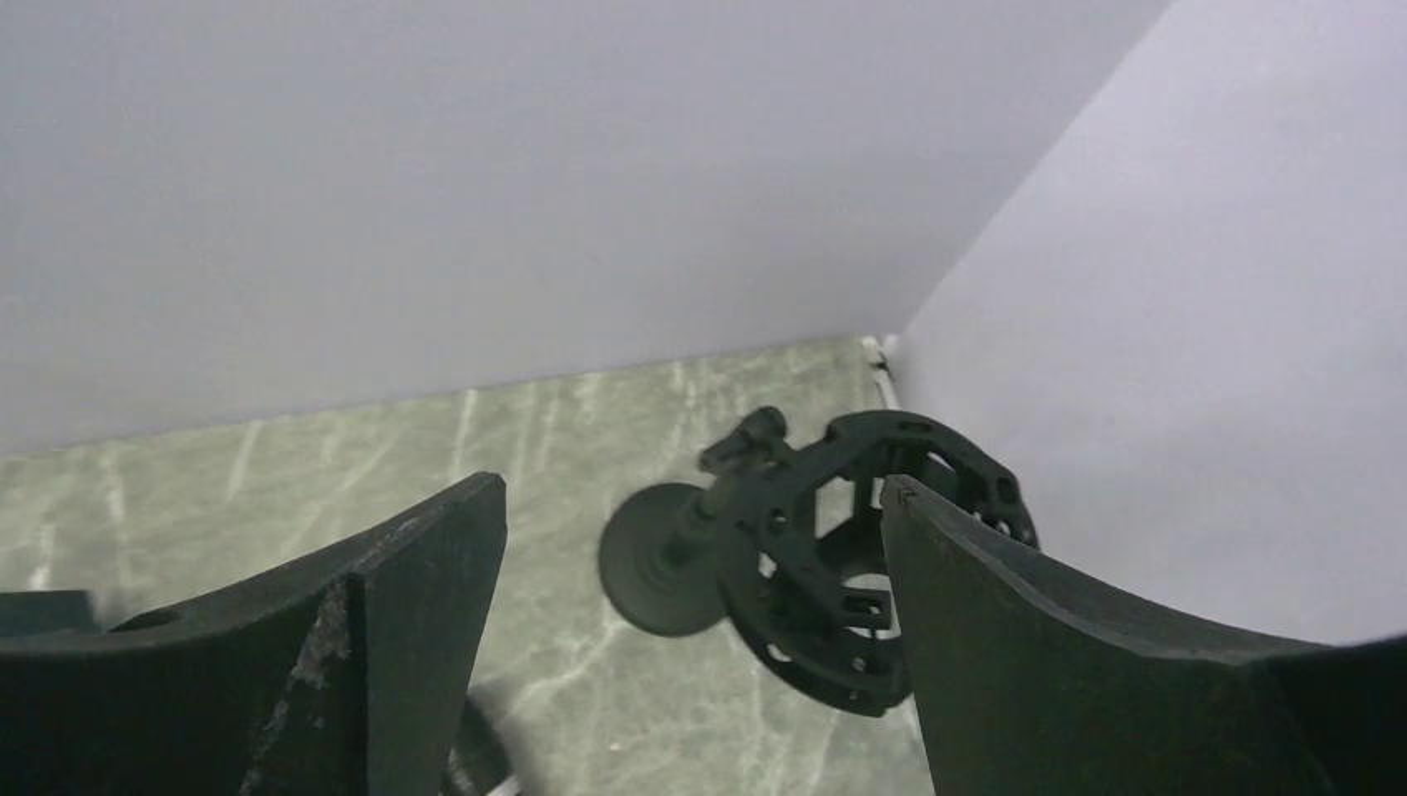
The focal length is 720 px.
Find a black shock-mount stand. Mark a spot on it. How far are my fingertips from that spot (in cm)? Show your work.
Where the fingertips would meet: at (688, 485), depth: about 14.9 cm
Black shock-mount stand: at (686, 581), depth: about 50.7 cm
Ahead = object depth - fingertip depth = 50.7 - 14.9 = 35.8 cm
Right of the fingertips: about -1.6 cm
Down from the fingertips: about 11.3 cm
Straight-line distance = sqrt(ahead^2 + right^2 + down^2) = sqrt(35.8^2 + (-1.6)^2 + 11.3^2) = 37.6 cm
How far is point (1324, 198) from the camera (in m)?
0.291
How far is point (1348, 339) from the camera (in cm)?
29.0
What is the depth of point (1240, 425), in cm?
34.1
